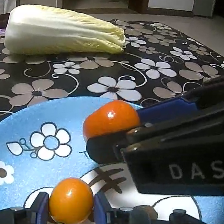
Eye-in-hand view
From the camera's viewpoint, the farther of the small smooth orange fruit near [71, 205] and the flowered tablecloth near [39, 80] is the flowered tablecloth.
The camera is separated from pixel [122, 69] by 376 mm.
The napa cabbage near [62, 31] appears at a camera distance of 357 mm.
